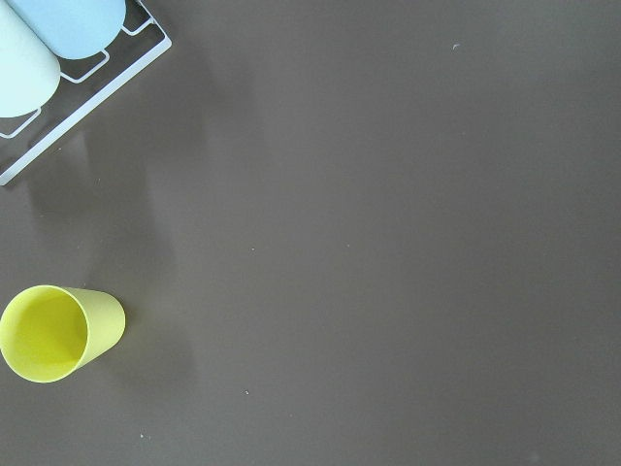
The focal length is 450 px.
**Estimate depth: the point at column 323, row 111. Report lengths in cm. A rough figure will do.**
43 cm from the camera.

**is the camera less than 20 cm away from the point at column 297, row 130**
no

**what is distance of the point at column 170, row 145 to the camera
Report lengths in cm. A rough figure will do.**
Looks like 44 cm.

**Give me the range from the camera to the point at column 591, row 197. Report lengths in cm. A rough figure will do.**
Somewhere near 41 cm.

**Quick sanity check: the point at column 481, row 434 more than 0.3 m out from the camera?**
yes

